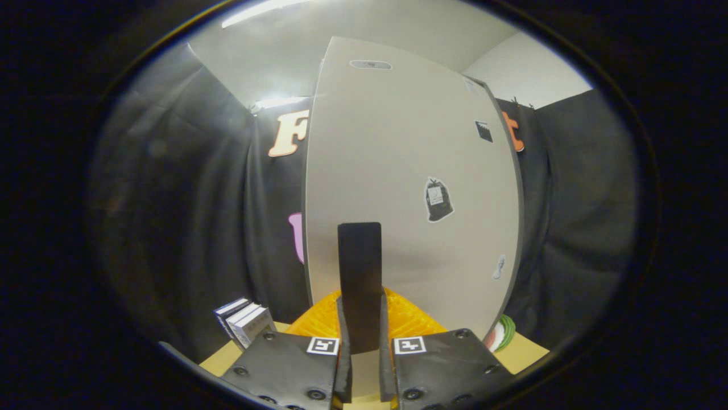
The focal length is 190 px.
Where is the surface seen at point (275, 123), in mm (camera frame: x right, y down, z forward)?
(-512, -558, 824)

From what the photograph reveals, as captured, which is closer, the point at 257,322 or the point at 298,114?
the point at 257,322

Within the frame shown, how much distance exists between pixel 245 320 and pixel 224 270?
0.507 m

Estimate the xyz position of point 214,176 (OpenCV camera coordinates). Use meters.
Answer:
(-0.713, -0.188, 0.625)

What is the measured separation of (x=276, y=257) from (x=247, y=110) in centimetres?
96.0

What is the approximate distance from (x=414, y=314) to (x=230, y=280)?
96.4cm

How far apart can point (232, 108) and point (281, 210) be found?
0.705 metres

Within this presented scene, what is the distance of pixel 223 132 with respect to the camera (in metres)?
0.621

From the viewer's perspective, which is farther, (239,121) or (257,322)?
(239,121)

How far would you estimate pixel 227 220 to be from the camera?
0.717m

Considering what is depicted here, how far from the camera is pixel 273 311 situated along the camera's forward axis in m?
0.760

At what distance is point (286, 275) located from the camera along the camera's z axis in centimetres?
78.5

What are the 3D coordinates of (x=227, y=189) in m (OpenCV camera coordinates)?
(-0.691, -0.127, 0.719)

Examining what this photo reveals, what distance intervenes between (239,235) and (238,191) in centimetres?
26.2

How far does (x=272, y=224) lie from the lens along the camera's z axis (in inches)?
31.60

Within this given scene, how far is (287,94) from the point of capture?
3.011ft

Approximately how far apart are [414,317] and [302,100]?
1171 millimetres

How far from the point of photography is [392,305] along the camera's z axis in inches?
4.33

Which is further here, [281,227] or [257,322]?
[281,227]

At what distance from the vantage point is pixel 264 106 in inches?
34.38

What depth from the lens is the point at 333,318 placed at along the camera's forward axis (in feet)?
0.302
